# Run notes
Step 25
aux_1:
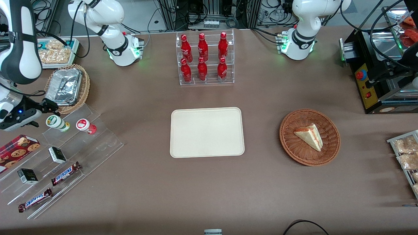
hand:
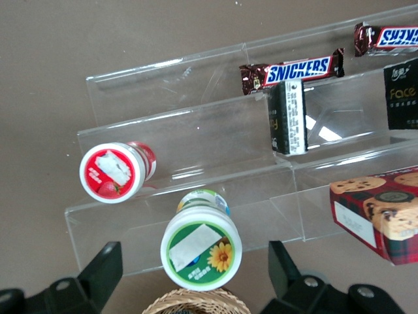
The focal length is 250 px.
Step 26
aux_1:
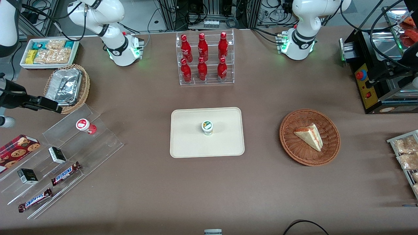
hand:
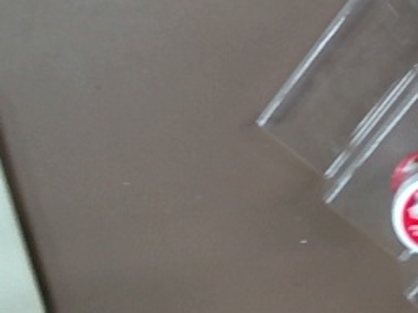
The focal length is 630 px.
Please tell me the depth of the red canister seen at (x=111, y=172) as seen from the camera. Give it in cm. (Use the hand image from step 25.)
I'd say 22.2 centimeters.
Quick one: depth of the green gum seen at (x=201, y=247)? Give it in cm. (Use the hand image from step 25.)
Roughly 16.7 centimeters.
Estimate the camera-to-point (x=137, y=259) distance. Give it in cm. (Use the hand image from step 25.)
Point (x=137, y=259) sits about 26.1 centimeters away.
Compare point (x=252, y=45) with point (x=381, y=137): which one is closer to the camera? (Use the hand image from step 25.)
Should be point (x=381, y=137).
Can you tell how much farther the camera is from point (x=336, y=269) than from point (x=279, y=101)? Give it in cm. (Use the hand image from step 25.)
The gap is 16.1 centimeters.
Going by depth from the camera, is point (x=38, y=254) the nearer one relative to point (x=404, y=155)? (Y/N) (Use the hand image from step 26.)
N
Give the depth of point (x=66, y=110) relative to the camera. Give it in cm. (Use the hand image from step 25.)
Looks like 38.6 centimeters.
